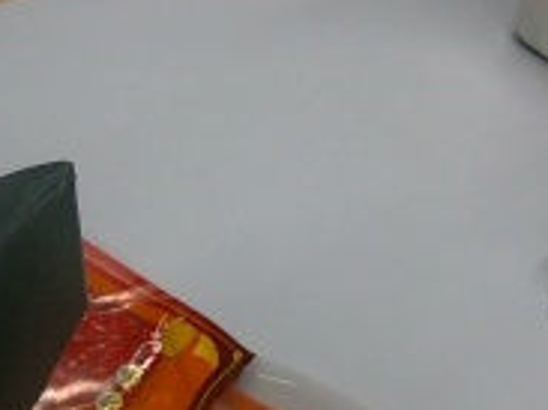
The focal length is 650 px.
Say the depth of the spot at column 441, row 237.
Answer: Approx. 28.6 centimeters
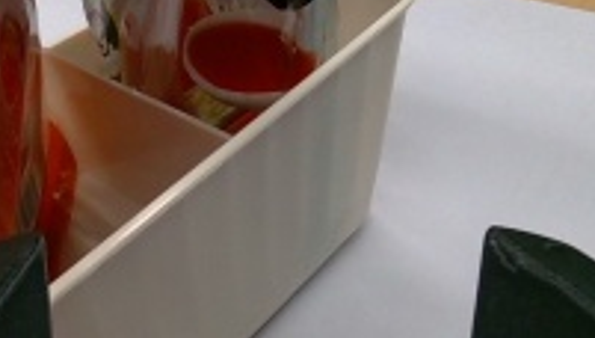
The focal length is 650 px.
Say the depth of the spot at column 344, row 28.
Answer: Approx. 21.9 centimeters
